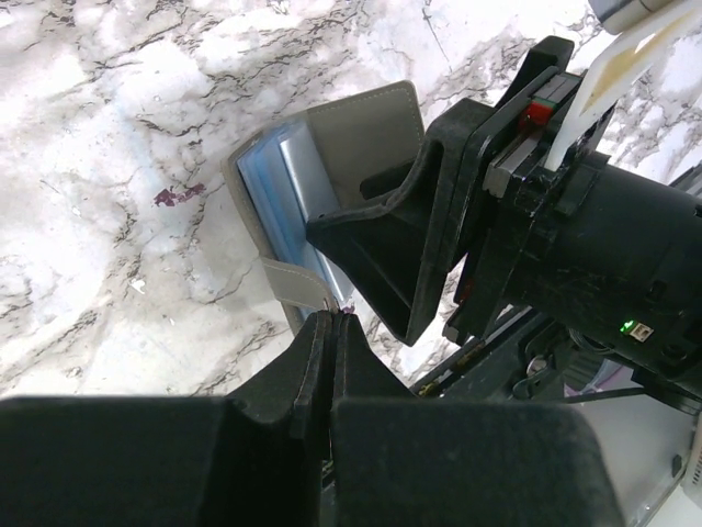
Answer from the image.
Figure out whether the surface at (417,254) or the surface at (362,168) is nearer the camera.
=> the surface at (417,254)
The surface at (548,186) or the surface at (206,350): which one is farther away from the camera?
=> the surface at (206,350)
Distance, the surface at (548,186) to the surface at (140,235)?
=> around 7.4 inches
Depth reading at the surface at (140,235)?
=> around 8.4 inches
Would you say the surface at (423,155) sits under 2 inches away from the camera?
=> no
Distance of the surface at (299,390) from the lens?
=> around 3.2 inches
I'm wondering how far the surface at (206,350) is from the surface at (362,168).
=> around 5.4 inches
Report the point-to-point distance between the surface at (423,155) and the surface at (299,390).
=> around 3.0 inches
